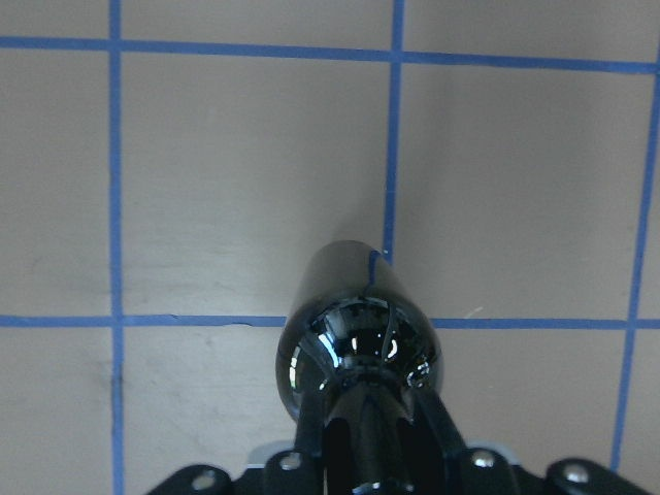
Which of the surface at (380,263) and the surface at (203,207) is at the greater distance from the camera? the surface at (203,207)
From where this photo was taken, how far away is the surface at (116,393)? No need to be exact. 44 centimeters
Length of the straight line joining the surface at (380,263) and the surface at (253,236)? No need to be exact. 18 centimeters
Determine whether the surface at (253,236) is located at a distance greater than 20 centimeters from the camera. yes
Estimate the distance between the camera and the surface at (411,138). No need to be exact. 43 centimeters
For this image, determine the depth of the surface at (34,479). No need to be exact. 44 centimeters
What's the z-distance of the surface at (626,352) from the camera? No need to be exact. 46 centimeters
